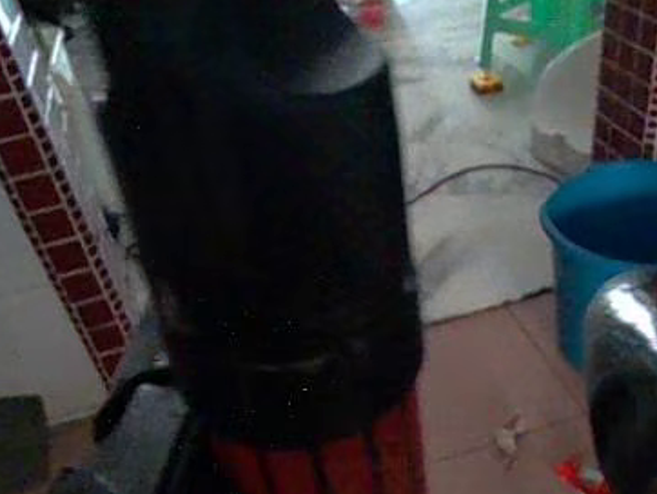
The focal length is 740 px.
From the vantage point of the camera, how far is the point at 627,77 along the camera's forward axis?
118.1cm

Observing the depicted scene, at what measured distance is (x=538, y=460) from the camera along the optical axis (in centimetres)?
94.7

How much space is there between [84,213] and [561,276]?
63.5 cm

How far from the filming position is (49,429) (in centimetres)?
113.4

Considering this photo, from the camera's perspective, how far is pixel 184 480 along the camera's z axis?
0.07 m

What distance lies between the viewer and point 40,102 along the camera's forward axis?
3.018 ft

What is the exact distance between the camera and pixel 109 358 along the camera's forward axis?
3.562 feet

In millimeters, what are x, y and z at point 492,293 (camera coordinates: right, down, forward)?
(280, 78, 1243)

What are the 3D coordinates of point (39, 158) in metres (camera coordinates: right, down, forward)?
(-0.340, -0.102, 0.912)

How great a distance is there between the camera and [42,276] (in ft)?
3.29

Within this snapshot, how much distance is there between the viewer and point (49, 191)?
0.94 meters

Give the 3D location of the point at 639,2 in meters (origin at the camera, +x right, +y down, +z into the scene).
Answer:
(0.467, -0.365, 1.113)

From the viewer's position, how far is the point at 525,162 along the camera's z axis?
5.153ft
